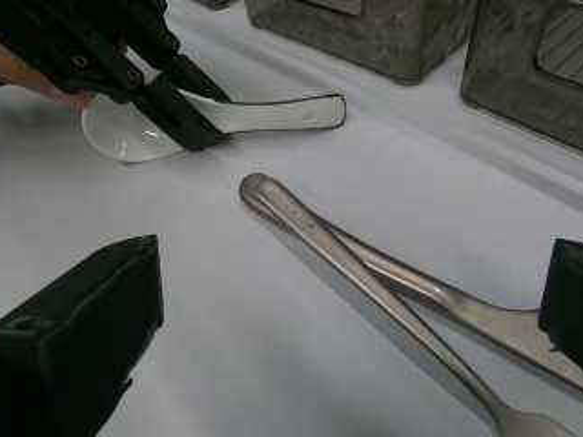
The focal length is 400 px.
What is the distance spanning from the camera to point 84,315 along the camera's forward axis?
6.5 cm

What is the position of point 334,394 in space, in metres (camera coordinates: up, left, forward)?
(-0.059, -0.014, 0.132)

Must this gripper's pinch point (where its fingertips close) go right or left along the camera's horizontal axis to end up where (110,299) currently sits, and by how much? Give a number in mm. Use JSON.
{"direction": "left", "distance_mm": 46}

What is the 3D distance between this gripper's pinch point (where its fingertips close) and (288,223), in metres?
0.064

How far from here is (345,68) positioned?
244 millimetres

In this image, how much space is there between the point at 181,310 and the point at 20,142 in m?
0.176

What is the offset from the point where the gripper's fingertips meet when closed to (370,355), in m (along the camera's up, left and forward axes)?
(-0.042, -0.014, 0.026)

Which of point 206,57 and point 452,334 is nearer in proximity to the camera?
point 452,334

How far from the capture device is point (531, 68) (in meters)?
0.170

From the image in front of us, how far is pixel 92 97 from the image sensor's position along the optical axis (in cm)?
20.9

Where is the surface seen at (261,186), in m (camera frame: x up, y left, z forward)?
(0.015, 0.014, 0.189)

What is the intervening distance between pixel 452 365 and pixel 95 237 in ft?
0.546

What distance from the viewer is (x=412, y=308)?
14.4cm

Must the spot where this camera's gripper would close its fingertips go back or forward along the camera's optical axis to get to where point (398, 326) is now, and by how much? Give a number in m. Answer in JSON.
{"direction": "forward", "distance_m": 0.030}

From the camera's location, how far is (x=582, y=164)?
0.562ft

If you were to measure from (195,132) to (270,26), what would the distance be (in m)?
0.124

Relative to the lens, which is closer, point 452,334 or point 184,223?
point 452,334

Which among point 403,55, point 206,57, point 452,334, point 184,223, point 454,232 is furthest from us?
point 206,57

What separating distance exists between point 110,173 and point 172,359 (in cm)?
11.9

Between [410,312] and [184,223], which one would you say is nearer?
[410,312]

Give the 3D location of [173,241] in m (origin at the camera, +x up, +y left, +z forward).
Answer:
(-0.010, 0.054, 0.184)

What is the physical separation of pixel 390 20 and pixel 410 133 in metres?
0.060

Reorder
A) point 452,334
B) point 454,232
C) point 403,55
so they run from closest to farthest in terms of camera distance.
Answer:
point 452,334 < point 454,232 < point 403,55

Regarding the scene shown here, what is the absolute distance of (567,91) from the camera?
0.165 meters

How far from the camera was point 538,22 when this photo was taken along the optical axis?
157 millimetres

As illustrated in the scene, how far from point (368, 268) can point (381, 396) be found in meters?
0.047

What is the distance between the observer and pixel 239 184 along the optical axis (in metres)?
0.199
